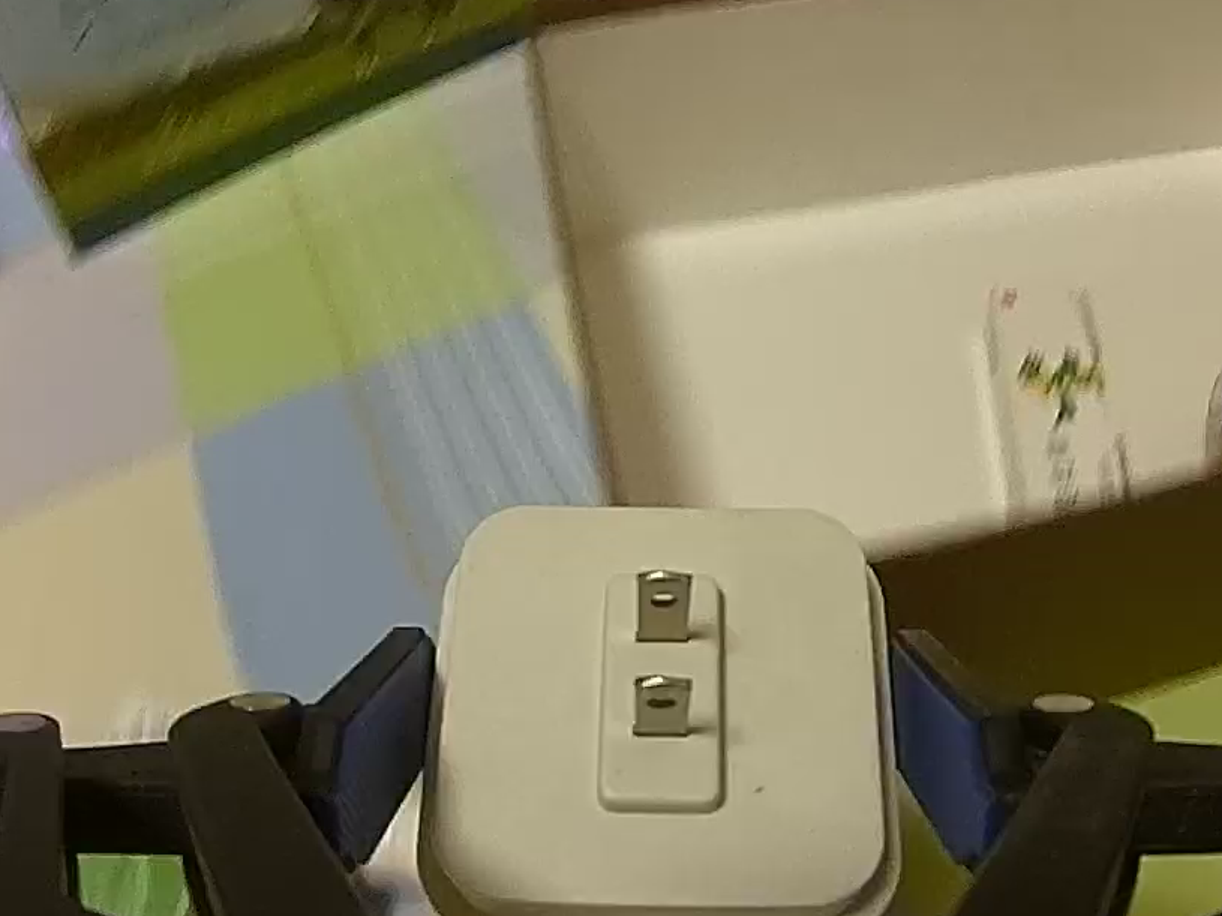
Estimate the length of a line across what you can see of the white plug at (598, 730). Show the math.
Real size ≈ 5.5 cm
Opposite edges: (435, 730), (889, 730)
Size in the image = 889 - 435 = 454 px
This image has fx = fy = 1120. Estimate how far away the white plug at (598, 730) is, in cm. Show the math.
Depth = focal length · real size / size in the image = 1120 · 5.5 / 454 = 13.6 cm
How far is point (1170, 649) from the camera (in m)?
0.289
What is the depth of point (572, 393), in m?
0.412
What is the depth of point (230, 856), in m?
0.072
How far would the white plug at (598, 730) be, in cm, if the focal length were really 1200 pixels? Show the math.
Depth = focal length · real size / size in the image = 1200 · 5.5 / 454 = 14.5 cm
